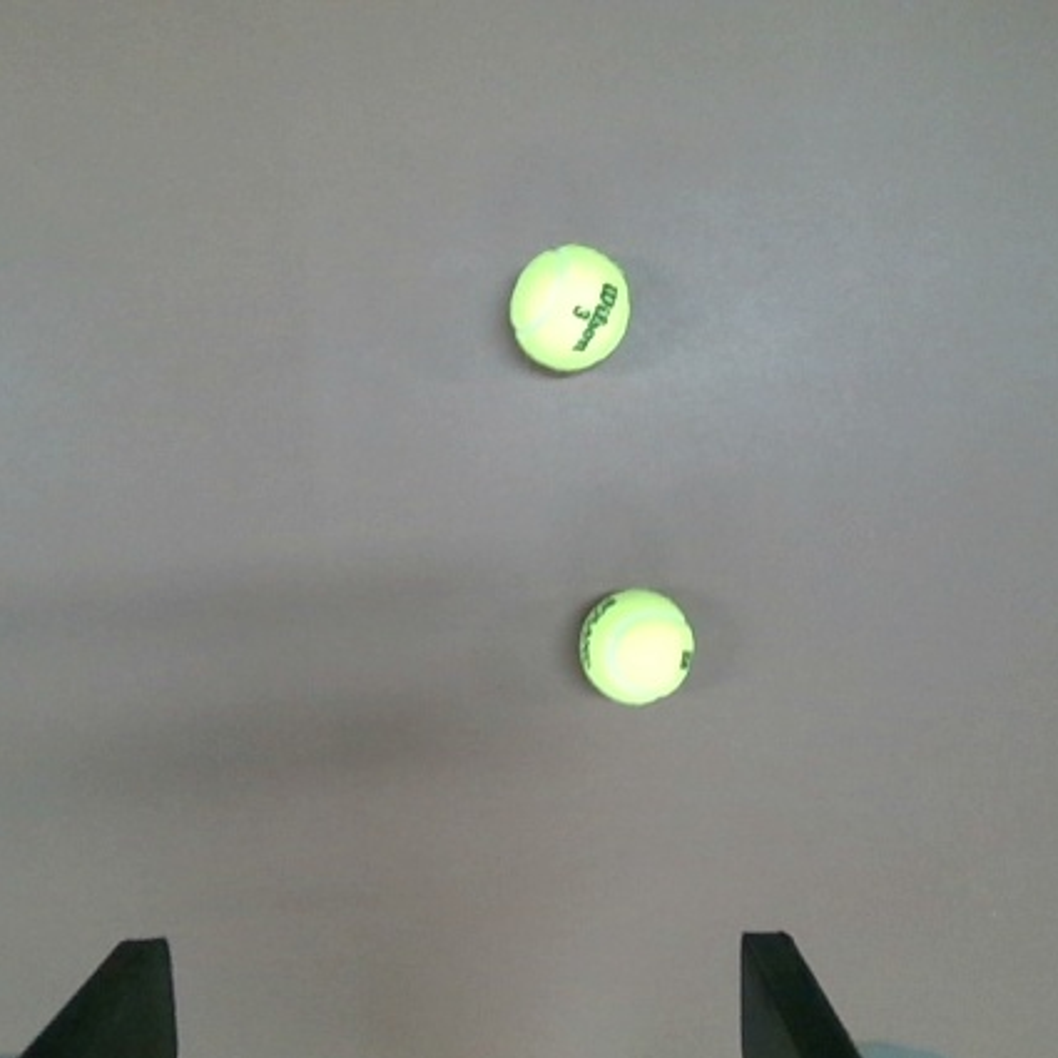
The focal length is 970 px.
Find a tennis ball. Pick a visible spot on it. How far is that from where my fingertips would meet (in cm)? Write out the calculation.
Where the fingertips would meet: pixel (457, 952), depth ≈ 16.4 cm
Tennis ball: pixel (568, 304), depth ≈ 52.2 cm
Ahead = object depth - fingertip depth = 52.2 - 16.4 = 35.8 cm
Right of the fingertips ≈ 3.7 cm
Down from the fingertips ≈ -22.0 cm
Total distance = sqrt(ahead^2 + right^2 + down^2) = sqrt(35.8^2 + 3.7^2 + (-22.0)^2) = 42.2 cm
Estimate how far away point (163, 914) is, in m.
0.648
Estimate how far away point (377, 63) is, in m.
0.556
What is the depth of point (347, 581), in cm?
60.9
